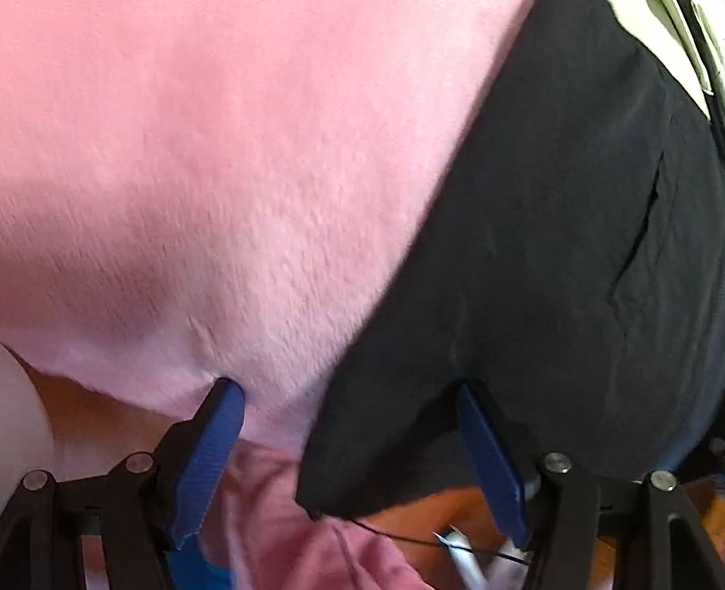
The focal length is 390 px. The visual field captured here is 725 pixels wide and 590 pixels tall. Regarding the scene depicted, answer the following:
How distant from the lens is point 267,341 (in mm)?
105

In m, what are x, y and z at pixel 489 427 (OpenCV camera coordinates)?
(0.032, 0.033, 0.090)

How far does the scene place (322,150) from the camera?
95mm

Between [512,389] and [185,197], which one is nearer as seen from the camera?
[185,197]

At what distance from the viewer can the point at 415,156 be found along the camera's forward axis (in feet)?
0.340

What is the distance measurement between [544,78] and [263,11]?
0.091 metres

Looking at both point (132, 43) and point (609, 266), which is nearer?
point (132, 43)

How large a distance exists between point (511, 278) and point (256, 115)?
88 millimetres

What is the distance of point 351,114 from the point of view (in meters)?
0.095

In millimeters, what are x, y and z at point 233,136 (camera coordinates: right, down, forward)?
(-32, -39, 88)

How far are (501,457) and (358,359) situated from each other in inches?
2.02

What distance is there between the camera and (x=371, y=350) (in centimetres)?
11.4

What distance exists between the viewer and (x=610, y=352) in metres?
0.139

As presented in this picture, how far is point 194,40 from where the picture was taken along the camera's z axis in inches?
3.04

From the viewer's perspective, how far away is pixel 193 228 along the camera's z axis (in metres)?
0.093

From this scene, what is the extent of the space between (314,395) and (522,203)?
88mm

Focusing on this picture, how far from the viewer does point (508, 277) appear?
4.65 inches

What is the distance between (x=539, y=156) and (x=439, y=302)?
0.191 ft

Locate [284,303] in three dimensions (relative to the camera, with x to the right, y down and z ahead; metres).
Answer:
(-0.021, 0.002, 0.102)

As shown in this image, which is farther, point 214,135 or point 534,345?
point 534,345

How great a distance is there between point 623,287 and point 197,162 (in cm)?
15.7
